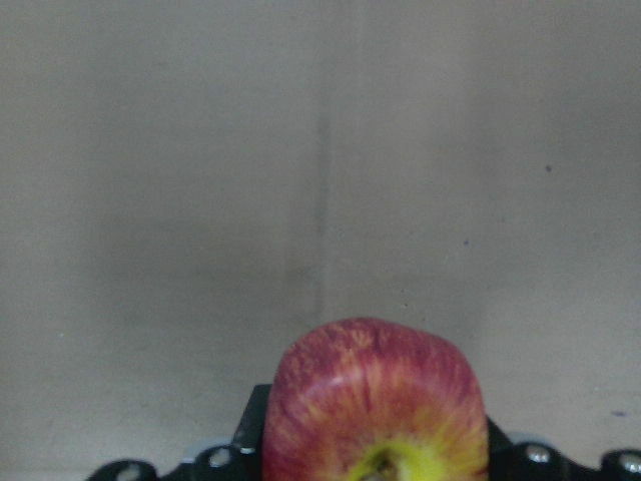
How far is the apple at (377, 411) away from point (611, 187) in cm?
14.7 cm
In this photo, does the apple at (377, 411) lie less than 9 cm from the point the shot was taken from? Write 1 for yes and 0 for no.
0
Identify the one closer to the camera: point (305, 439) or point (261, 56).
point (305, 439)
